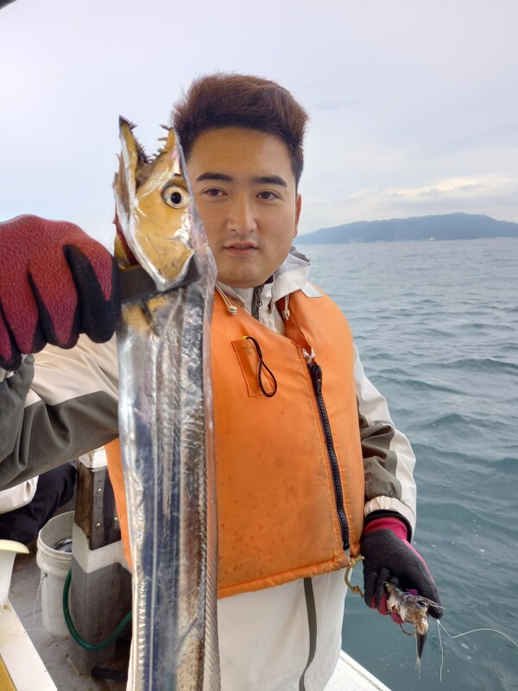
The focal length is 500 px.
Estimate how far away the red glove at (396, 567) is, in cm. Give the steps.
Opposite edges: (386, 514), (386, 615)
True size ~ 15.6 cm
Size in pixels = 615 - 514 = 101 px
Depth = focal length * true size / size in pixels = 500 * 15.6 / 101 = 77.2 cm
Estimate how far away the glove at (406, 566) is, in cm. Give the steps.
Opposite edges: (386, 514), (386, 615)
True size ~ 15.6 cm
Size in pixels = 615 - 514 = 101 px
Depth = focal length * true size / size in pixels = 500 * 15.6 / 101 = 77.2 cm
